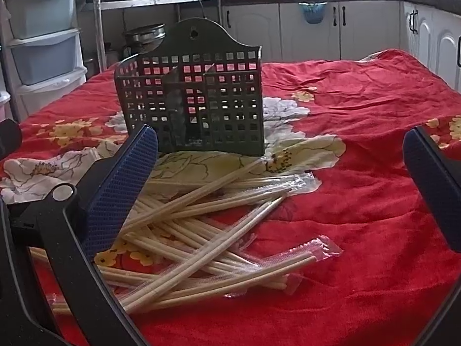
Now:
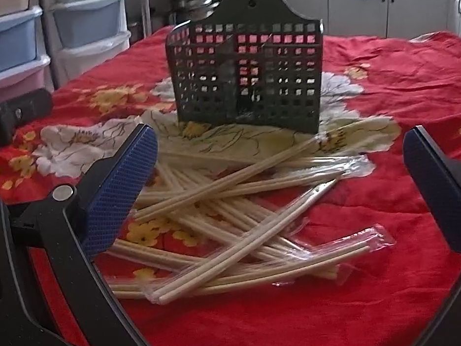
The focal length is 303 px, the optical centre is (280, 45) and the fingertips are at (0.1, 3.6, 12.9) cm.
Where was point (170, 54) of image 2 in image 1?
[119, 87]
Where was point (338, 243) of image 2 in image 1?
[284, 254]
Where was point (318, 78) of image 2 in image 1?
[260, 102]
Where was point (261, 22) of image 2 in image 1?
[204, 52]
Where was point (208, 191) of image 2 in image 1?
[162, 212]
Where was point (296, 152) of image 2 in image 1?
[243, 173]
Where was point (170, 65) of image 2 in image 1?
[120, 98]
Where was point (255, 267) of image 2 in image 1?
[205, 281]
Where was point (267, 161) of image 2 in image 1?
[215, 182]
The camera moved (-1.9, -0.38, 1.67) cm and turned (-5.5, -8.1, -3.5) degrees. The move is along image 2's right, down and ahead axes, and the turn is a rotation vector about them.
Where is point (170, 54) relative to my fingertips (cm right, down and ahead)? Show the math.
In image 1: (119, 87)
Lens distortion: too large to triangulate
Depth by eye ≈ 32.9 cm
Right of the camera ≈ -12.5 cm
Down from the camera ≈ 1.1 cm
From the fingertips = (right, down, depth) - fingertips = (-12.5, 1.1, 32.9) - (0.1, 3.6, 12.9) = (-12.6, -2.5, 20.0) cm
Would closing now pinch that exact spot? no
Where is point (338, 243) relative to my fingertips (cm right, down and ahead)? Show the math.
In image 1: (284, 254)
Lens distortion: too large to triangulate
Depth by eye ≈ 17.1 cm
Right of the camera ≈ 3.9 cm
Down from the camera ≈ 13.4 cm
From the fingertips = (right, down, depth) - fingertips = (3.9, 13.4, 17.1) - (0.1, 3.6, 12.9) = (3.8, 9.8, 4.2) cm
Would closing now pinch that exact spot? no
